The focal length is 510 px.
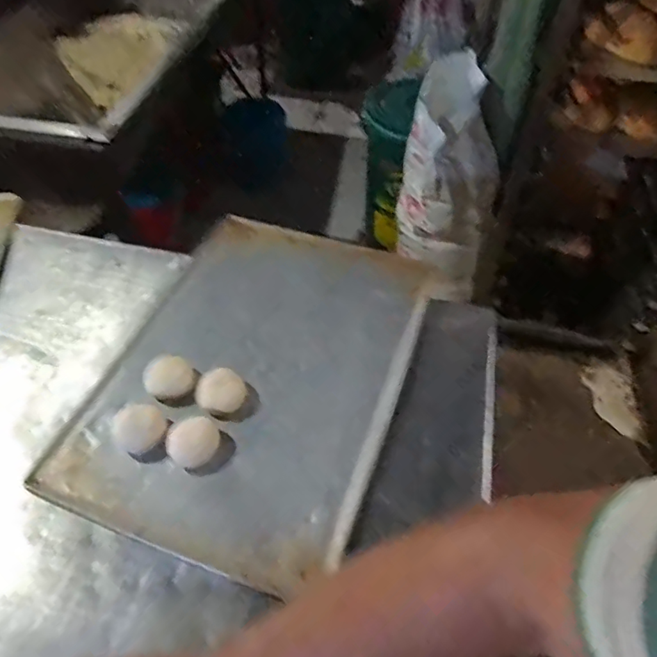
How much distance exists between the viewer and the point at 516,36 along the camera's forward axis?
1.331 metres

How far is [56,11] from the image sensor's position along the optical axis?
1.805 m

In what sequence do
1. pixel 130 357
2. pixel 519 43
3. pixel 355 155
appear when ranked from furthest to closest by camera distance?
pixel 355 155
pixel 519 43
pixel 130 357

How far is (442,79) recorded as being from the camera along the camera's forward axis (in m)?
1.330

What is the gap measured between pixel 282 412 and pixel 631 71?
1024mm

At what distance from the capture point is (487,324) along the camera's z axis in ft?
2.223

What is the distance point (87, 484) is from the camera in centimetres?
51.8

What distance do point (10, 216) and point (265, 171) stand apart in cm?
178.4

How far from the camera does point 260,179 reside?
96.78 inches

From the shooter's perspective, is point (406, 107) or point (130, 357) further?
point (406, 107)

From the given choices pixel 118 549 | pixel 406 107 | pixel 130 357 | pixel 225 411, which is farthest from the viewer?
pixel 406 107

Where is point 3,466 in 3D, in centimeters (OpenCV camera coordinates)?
(-33.4, 14.2, 52.7)

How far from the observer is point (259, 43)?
2.488 m

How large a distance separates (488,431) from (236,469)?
275 mm

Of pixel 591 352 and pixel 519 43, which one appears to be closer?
pixel 519 43

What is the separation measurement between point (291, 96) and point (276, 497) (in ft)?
8.241

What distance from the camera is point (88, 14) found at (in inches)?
72.35

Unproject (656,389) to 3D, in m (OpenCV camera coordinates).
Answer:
(1.029, 0.190, 1.608)

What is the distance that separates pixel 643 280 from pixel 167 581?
5.187 ft

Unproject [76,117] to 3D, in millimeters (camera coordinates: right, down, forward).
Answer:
(-828, -693, 1684)

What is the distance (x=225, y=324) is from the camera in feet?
2.139

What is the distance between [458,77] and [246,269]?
968 mm
